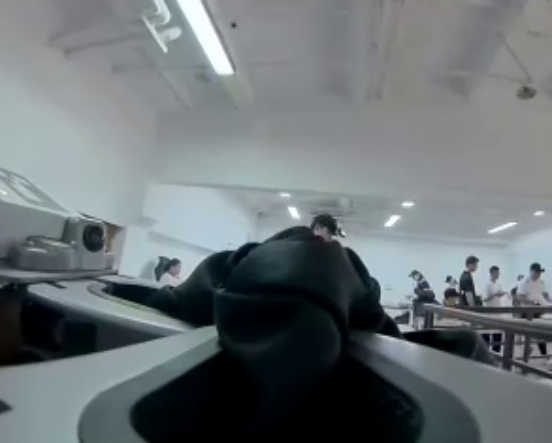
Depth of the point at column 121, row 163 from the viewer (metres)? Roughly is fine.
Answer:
~3.3 m
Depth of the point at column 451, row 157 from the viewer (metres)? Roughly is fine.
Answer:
~3.1 m
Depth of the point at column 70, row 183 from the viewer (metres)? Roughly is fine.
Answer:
~2.7 m
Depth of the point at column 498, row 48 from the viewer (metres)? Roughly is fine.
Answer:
~2.1 m
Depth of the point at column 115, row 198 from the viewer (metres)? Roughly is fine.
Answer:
~3.3 m
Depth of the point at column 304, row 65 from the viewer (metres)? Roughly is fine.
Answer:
~2.9 m
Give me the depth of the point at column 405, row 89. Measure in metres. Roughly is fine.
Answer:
~3.1 m
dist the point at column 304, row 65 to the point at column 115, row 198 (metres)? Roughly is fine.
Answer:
~2.8 m
